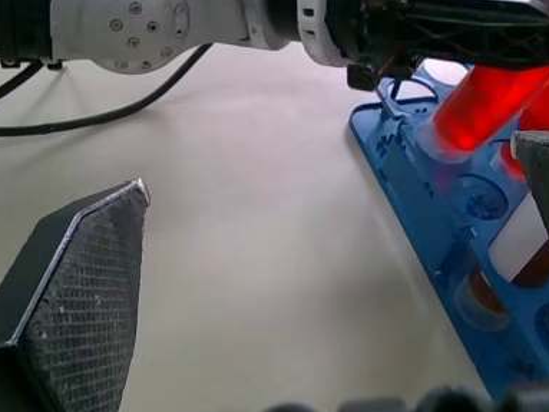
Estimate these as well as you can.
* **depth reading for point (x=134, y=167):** 28 cm
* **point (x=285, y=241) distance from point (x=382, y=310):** 6 cm
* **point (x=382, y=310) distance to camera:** 27 cm
